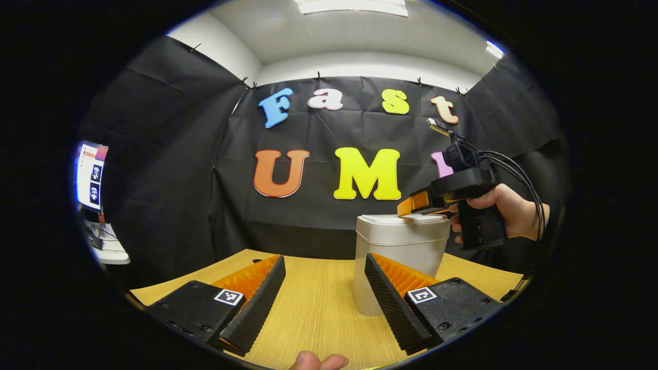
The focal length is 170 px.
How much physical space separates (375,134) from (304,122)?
40.3cm

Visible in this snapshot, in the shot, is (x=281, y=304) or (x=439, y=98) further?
(x=439, y=98)

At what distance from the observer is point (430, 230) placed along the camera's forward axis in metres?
0.247

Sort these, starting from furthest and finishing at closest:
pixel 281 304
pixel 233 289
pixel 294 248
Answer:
pixel 294 248, pixel 281 304, pixel 233 289

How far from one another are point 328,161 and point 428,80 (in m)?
1.208

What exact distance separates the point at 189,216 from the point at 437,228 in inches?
36.61

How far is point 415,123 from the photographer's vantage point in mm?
799

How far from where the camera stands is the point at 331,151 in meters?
0.813

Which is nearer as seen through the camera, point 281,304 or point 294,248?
point 281,304

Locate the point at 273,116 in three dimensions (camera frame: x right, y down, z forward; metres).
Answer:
(-0.319, -0.498, 0.879)

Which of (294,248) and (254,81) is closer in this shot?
(294,248)

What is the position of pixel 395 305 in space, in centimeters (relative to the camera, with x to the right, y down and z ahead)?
(4.0, 7.7, 6.6)

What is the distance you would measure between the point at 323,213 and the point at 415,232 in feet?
1.755

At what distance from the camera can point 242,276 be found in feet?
0.303

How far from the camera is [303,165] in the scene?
0.808m

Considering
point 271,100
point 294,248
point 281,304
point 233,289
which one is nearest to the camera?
point 233,289

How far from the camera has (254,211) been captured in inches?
30.07

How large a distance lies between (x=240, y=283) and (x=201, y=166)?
853mm

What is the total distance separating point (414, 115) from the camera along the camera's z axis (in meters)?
0.807

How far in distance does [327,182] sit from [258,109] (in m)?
0.725

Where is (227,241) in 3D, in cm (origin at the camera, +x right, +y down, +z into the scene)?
(-53.8, 32.9, 73.8)

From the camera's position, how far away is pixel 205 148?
0.681 m

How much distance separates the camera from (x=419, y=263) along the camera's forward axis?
24.5cm
